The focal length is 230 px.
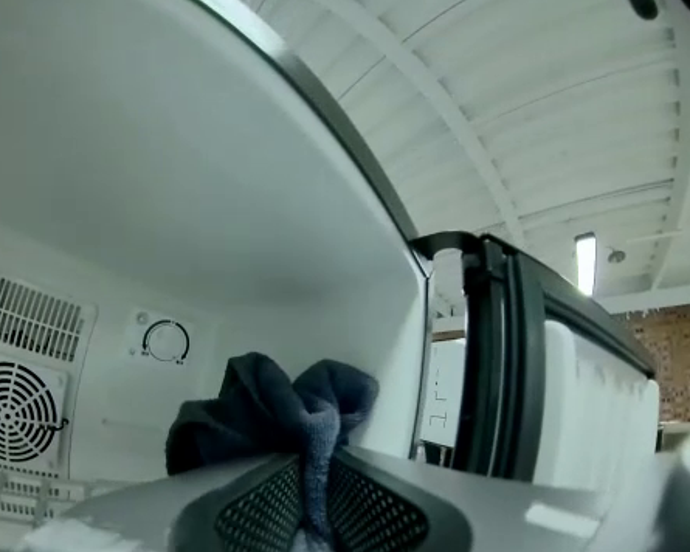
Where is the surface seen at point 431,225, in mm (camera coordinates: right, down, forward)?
(920, -550, 2518)

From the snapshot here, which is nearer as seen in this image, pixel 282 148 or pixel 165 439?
pixel 282 148

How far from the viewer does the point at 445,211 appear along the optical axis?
7.543 feet

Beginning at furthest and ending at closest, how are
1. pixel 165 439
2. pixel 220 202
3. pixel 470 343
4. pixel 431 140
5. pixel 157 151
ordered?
pixel 431 140
pixel 165 439
pixel 470 343
pixel 220 202
pixel 157 151

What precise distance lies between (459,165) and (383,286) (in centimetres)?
212.4

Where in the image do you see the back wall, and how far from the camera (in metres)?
[115, 371], 0.130 metres

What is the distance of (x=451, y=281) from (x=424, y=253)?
3.570 m

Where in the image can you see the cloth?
[267, 403]

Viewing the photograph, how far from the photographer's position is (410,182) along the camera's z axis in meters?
2.087

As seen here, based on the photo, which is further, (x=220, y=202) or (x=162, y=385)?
(x=162, y=385)

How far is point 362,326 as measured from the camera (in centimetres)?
13.7

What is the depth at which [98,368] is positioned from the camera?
0.392 feet

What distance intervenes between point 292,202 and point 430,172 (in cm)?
218.7

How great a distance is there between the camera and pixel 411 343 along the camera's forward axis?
12.0 cm

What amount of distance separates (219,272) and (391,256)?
11.0 cm

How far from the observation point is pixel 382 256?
11.4 centimetres

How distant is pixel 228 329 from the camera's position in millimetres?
211

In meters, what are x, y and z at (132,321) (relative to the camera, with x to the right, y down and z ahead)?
(-0.187, 0.032, 0.154)

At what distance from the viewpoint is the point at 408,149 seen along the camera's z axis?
181.4 cm
